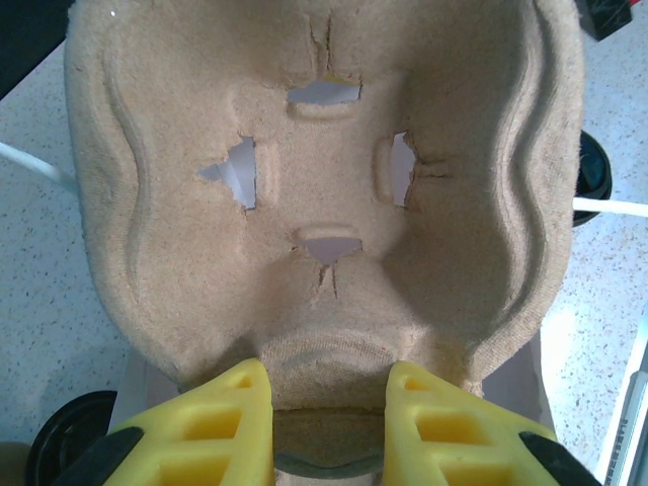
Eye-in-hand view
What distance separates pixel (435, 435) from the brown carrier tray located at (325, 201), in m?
The distance of pixel (435, 435) from the brown carrier tray located at (325, 201) is about 0.073 m.
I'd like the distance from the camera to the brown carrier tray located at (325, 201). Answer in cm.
The distance from the camera to the brown carrier tray located at (325, 201) is 12.3 cm.
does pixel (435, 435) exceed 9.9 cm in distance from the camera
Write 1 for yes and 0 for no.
0
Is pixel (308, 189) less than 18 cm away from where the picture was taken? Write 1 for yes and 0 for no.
1
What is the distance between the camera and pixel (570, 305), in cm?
Relative to the camera, pixel (570, 305) sits at a depth of 37.7 cm.
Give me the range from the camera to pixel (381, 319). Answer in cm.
Seen from the camera, pixel (381, 319) lies at a depth of 9.5 cm.
